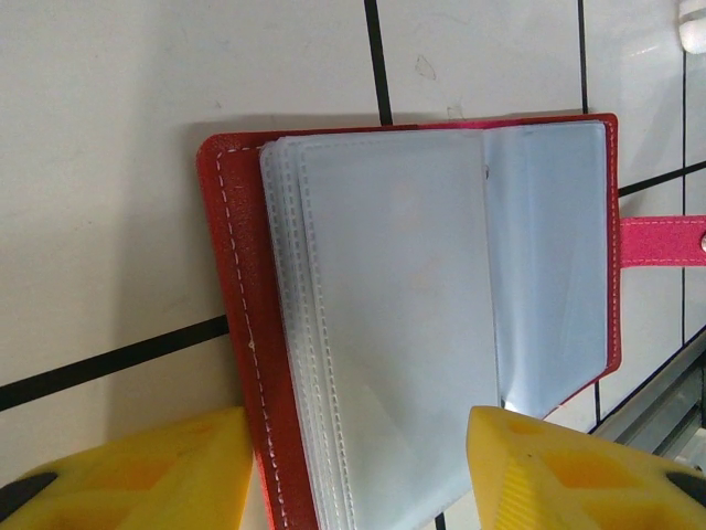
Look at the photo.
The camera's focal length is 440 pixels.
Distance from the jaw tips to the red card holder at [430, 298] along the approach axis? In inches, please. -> About 1.0 in, forward only.
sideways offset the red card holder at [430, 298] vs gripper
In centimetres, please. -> 1.8 cm to the right.
